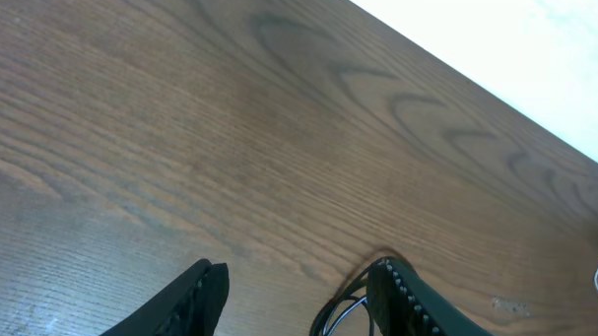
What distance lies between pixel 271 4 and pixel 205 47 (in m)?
0.101

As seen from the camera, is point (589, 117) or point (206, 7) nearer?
point (206, 7)

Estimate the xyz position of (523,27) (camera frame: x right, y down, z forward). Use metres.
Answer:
(0.268, -0.168, 0.375)

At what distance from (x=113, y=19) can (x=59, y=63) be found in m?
0.067

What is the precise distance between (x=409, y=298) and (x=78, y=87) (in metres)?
0.339

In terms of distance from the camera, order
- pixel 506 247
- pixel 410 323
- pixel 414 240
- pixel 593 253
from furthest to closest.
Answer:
1. pixel 593 253
2. pixel 506 247
3. pixel 414 240
4. pixel 410 323

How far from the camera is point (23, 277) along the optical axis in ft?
0.881

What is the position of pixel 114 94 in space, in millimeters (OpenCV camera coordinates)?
(-179, -72, 308)

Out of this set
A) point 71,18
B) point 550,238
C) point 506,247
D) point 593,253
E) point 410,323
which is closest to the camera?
point 410,323

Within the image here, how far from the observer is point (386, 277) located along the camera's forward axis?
9.1 centimetres

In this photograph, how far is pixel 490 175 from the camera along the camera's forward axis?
0.488 meters

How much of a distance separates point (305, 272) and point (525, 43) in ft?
1.287

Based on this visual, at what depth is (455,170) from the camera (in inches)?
18.18

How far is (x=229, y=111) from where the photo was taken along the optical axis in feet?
1.142

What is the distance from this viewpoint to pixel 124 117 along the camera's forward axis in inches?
12.17

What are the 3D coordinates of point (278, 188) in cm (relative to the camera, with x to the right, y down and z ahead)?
(-2.3, 2.3, 36.0)

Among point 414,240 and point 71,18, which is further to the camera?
point 414,240

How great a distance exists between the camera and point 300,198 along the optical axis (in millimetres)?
368

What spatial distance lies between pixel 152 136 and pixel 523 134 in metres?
0.562

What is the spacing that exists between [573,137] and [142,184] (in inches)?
26.75

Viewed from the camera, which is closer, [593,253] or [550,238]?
[550,238]

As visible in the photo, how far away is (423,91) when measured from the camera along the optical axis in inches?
17.91

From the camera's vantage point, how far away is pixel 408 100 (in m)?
0.443
